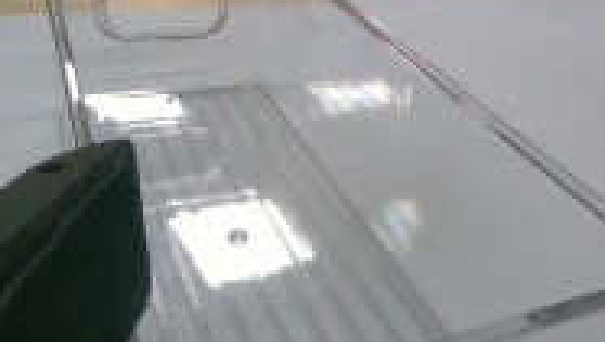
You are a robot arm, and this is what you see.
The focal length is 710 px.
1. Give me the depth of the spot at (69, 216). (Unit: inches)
3.1 in.
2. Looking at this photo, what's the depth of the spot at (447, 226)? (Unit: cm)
20.6 cm.
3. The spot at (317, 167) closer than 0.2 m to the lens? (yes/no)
No.
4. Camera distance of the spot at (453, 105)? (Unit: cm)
19.1 cm.
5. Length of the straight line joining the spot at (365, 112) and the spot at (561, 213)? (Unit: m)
0.105 m.
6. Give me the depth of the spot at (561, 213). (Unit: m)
0.154 m.
